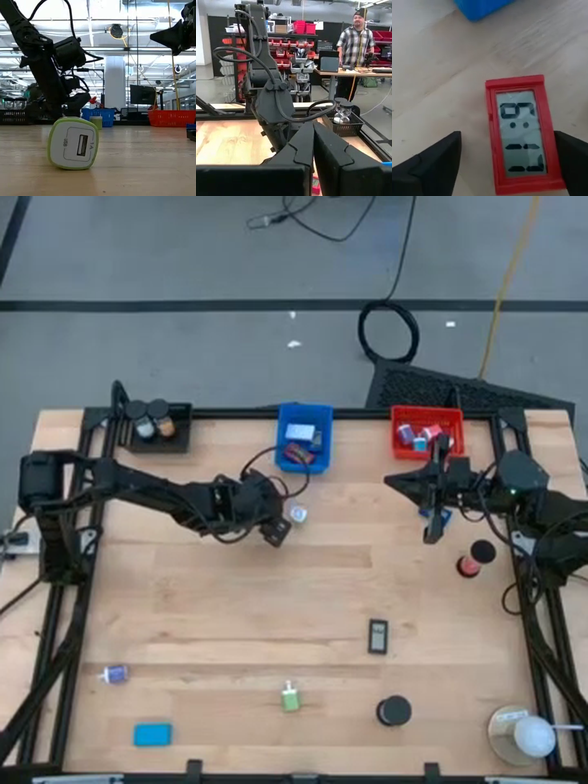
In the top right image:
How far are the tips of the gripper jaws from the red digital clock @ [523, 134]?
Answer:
roughly 2.1 centimetres
